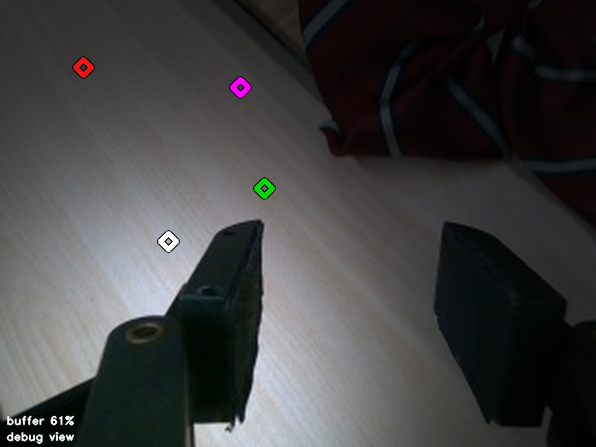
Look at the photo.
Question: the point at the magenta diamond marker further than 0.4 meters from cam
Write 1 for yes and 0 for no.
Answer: 0

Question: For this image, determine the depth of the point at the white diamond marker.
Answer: Roughly 0.20 meters.

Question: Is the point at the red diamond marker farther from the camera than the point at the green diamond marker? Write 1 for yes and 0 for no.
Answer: 1

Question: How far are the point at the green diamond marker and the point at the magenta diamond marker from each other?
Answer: Roughly 0.05 meters.

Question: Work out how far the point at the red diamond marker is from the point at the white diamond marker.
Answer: Roughly 0.11 meters.

